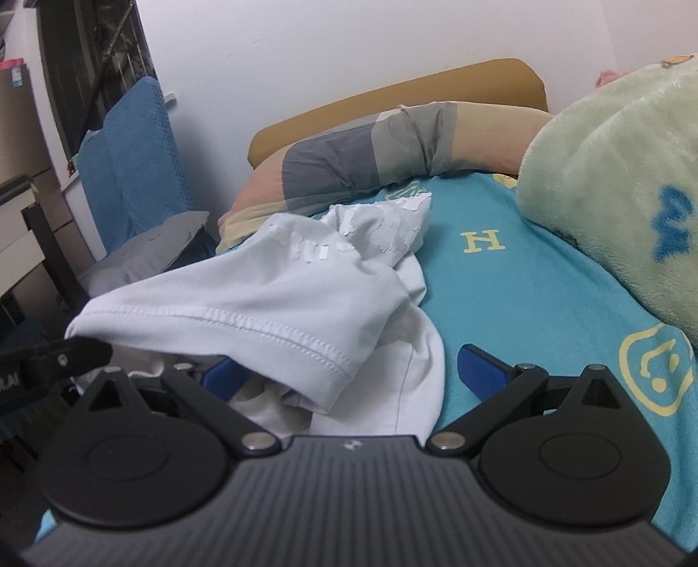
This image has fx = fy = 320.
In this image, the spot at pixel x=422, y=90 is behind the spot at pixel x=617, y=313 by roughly 54.8 cm.
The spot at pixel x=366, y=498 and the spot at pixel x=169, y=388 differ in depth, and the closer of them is the spot at pixel x=366, y=498.
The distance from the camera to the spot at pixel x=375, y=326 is 15.0 cm.
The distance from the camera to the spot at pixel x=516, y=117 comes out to 45.1 cm.
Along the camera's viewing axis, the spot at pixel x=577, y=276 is 22.2 cm out.
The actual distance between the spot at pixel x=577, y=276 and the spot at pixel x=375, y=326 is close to 18.9 cm.
